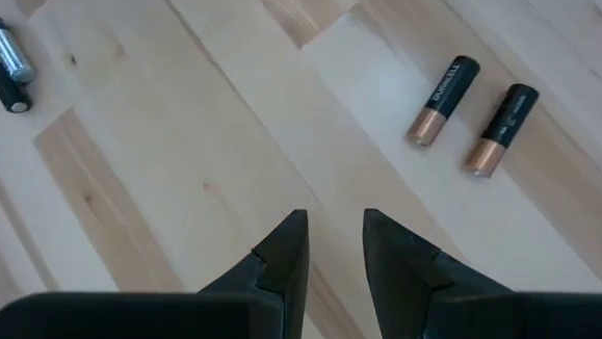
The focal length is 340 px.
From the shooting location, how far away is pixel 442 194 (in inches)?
7.00

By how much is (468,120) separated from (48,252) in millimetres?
268

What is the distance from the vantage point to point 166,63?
210mm

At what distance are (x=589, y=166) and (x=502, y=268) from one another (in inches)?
2.62

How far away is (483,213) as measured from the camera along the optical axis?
0.570 feet

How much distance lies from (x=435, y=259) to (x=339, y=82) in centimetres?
13.8

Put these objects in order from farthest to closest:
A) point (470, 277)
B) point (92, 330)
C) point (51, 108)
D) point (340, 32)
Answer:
point (51, 108)
point (340, 32)
point (470, 277)
point (92, 330)

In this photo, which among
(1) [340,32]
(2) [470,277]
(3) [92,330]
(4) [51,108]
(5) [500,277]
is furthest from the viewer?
(4) [51,108]

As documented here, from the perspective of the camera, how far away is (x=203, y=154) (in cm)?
20.2

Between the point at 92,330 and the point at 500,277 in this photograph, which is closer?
the point at 92,330

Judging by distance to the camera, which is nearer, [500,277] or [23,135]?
[500,277]

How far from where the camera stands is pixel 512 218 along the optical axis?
0.562 ft

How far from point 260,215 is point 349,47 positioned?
109 millimetres

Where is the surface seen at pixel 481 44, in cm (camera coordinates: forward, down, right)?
(17.9, -6.7, 9.7)

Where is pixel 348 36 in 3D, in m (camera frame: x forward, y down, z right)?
(0.192, -0.076, 0.027)

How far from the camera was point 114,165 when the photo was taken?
212 mm

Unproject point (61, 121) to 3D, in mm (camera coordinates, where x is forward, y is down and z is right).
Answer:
(221, -32, -159)

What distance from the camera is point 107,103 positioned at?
0.216m

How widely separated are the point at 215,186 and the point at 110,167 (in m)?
0.073

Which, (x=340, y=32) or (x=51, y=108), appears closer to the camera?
(x=340, y=32)

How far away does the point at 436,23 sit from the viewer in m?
0.184

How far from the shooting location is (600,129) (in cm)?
16.7

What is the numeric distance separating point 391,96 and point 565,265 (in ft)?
0.399
